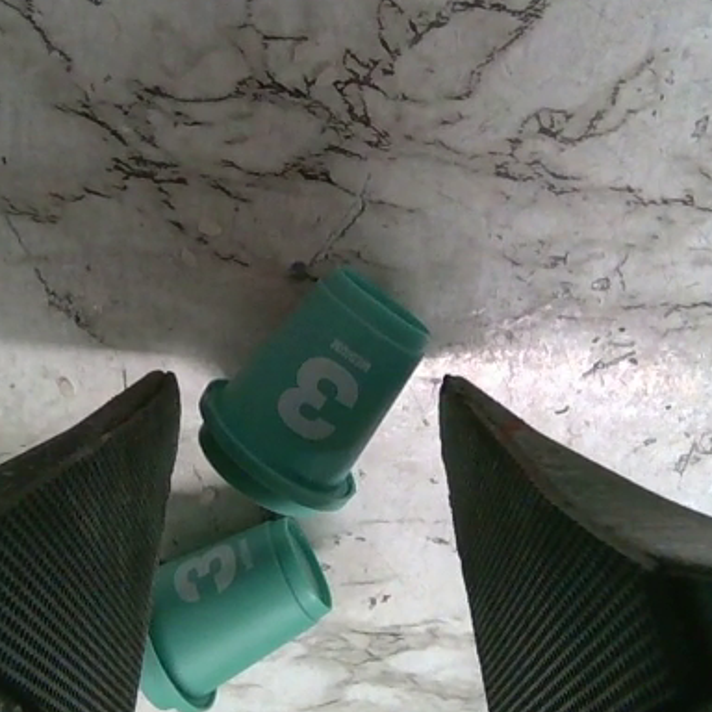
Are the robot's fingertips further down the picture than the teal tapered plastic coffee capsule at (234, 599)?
no

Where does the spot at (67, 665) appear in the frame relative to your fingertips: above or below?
below

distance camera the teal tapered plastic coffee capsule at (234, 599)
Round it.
6 in

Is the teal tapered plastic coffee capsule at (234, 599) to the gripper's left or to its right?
left

